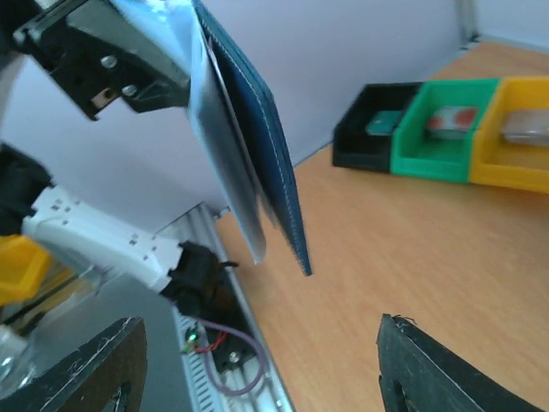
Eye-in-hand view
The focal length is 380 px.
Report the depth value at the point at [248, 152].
Approximately 15 cm
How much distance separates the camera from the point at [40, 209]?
Approximately 45 cm
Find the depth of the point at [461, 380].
Approximately 6 cm
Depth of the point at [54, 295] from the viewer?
Approximately 88 cm
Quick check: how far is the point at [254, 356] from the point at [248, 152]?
Approximately 47 cm
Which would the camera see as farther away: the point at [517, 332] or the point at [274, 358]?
The point at [274, 358]
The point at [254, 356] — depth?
Approximately 55 cm
